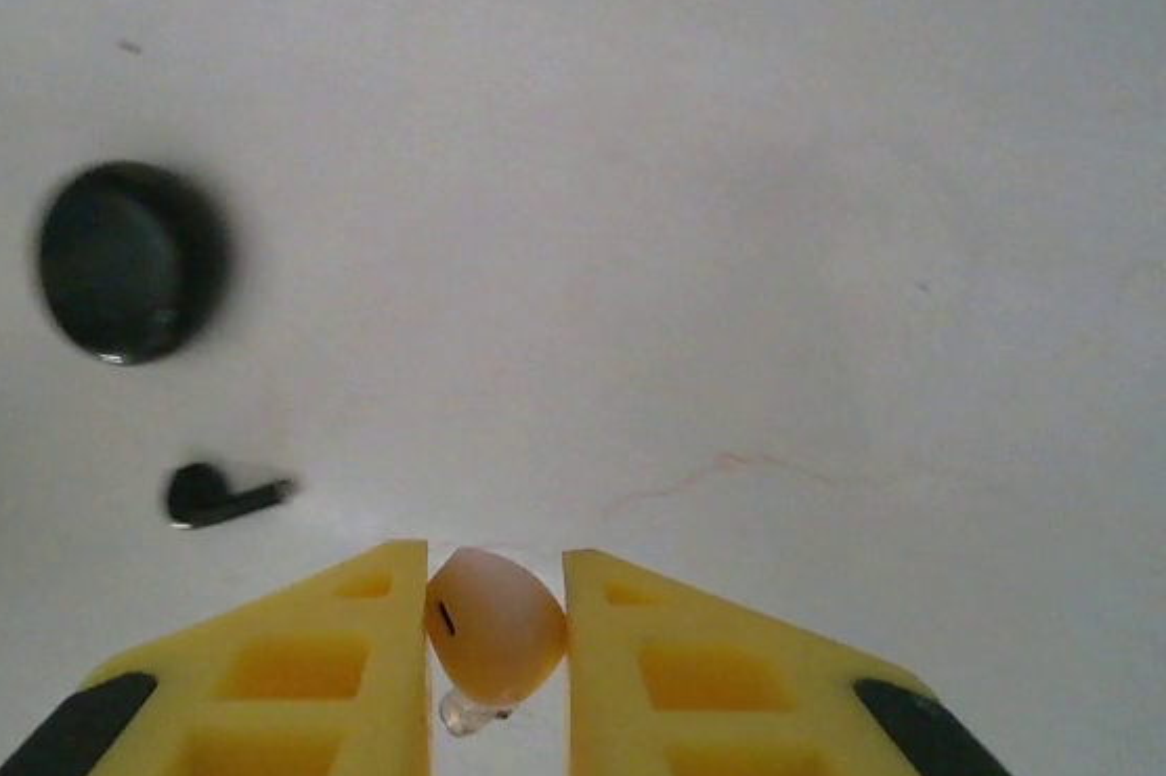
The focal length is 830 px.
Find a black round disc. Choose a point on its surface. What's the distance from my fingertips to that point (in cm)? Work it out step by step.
Where the fingertips would meet: at (502, 588), depth ≈ 9.4 cm
Black round disc: at (133, 250), depth ≈ 19.0 cm
Ahead = object depth − fingertip depth = 19.0 − 9.4 = 9.6 cm
Right of the fingertips ≈ -8.4 cm
Down from the fingertips ≈ -4.4 cm
Total distance = √(ahead² + right² + down²) = √(9.6² + (-8.4)² + (-4.4)²) = 13.5 cm
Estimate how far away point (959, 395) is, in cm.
16.0
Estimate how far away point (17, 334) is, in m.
0.23
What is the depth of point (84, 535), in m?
0.23
